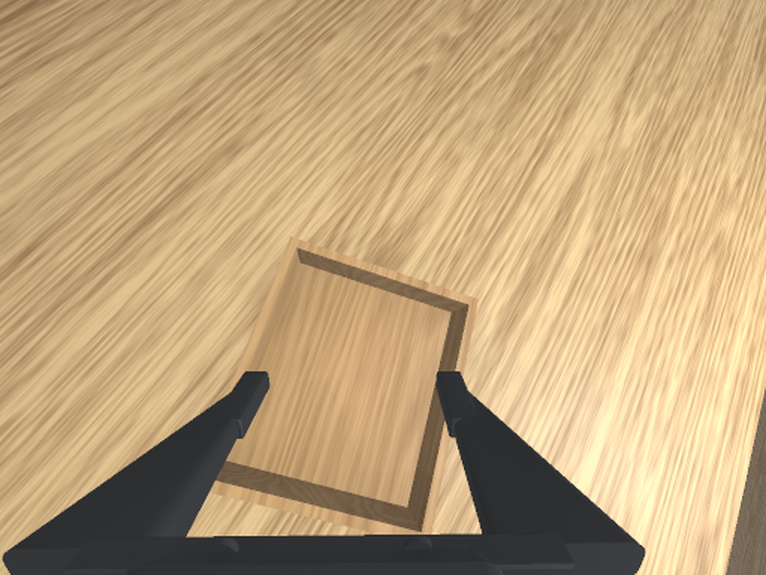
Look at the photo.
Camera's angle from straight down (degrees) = 17°
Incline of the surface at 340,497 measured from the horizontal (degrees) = 89°
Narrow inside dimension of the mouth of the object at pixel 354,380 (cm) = 9.3 cm
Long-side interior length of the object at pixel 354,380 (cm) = 10.5 cm
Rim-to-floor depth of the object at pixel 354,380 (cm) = 2.5 cm
